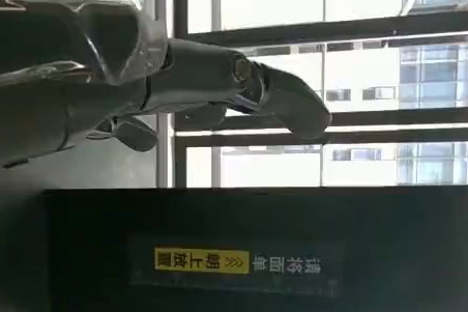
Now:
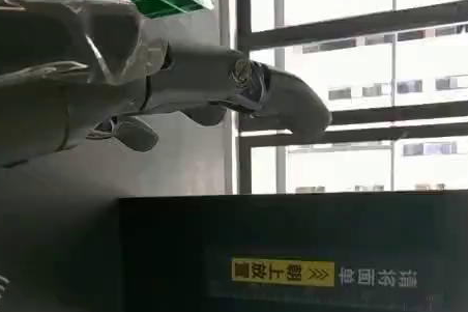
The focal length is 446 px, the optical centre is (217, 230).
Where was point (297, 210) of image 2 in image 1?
[219, 202]
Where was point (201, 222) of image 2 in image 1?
[126, 214]
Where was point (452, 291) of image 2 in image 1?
[351, 277]
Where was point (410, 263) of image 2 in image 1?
[316, 251]
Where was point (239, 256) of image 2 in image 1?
[162, 246]
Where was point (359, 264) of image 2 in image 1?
[271, 253]
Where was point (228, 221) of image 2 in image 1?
[152, 213]
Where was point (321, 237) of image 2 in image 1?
[238, 229]
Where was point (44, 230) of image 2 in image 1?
out of view
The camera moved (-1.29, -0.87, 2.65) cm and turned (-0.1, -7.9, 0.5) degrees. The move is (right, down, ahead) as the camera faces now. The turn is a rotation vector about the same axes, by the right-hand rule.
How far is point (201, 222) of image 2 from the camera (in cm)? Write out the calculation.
Same point in image 1: (126, 214)
Lens distortion: small
With the camera's turn undone = (126, 214) rotated by (0.1, 7.9, -0.5) degrees = (189, 214)
Disparity in x = 189 − 201 = -12 px
Pixels from centre = 189 − 217 = -28 px
Depth = (focal length × move right − pixels from centre × move ahead) / disparity = (446 × (-1.29) − (-28) × 2.65) / (-12) = (-575.34 − (-74.2)) / (-12) = -501.14 / (-12) = 41.8 cm
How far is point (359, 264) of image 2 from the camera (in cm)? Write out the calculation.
Same point in image 1: (271, 253)
Lens distortion: small
With the camera's turn undone = (271, 253) rotated by (0.1, 7.9, -0.5) degrees = (335, 252)
Disparity in x = 335 − 359 = -24 px
Pixels from centre = 335 − 217 = 118 px
Depth = (focal length × move right − pixels from centre × move ahead) / disparity = (446 × (-1.29) − 118 × 2.65) / (-24) = (-575.34 − 312.7) / (-24) = -888.04 / (-24) = 37.0 cm
